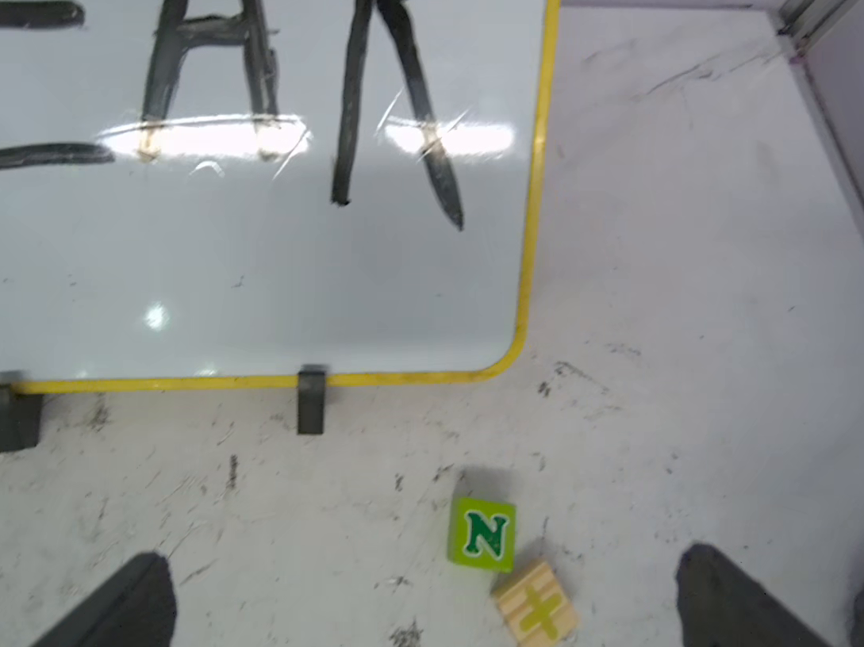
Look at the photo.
Wider than 20 millimetres? I mean the block at (535, 607). Return a boolean. -> True
